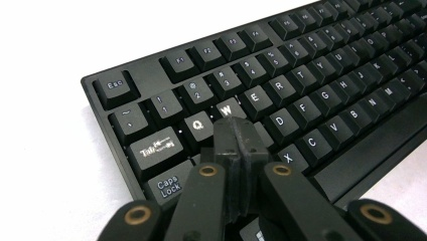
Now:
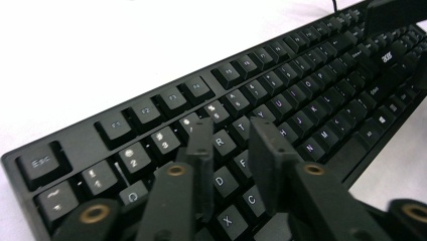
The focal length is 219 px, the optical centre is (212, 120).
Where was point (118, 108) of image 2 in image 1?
[182, 47]
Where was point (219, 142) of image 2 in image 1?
[278, 85]
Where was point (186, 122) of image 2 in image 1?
[246, 64]
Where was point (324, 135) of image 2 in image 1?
[388, 91]
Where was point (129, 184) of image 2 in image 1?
[193, 112]
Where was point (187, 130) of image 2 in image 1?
[247, 71]
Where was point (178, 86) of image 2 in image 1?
[238, 33]
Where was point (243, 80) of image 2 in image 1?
[300, 34]
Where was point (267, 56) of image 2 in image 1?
[326, 12]
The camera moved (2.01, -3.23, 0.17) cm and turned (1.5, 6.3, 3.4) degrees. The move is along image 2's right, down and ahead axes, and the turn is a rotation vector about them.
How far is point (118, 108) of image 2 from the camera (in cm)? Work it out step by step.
In image 1: (182, 47)
Lens distortion: small
Without the rotation = (182, 47) rotated by (-1.5, -6.3, -3.4) degrees = (153, 54)
Shift in y = 54 − 108 = -54 px
Pixels from centre = 54 − 120 = -66 px
Depth = (focal length × move down − pixels from centre × move ahead) ÷ shift = (219 × (-3.23) − (-66) × 0.17) ÷ (-54) = (-707.37 − (-11.22)) ÷ (-54) = -696.15 ÷ (-54) = 12.9 cm
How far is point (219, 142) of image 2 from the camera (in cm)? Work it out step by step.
In image 1: (278, 85)
Lens distortion: small
Without the rotation = (278, 85) rotated by (-1.5, -6.3, -3.4) degrees = (250, 89)
Shift in y = 89 − 142 = -53 px
Pixels from centre = 89 − 120 = -31 px
Depth = (focal length × move down − pixels from centre × move ahead) ÷ shift = (219 × (-3.23) − (-31) × 0.17) ÷ (-53) = (-707.37 − (-5.27)) ÷ (-53) = -702.1 ÷ (-53) = 13.2 cm
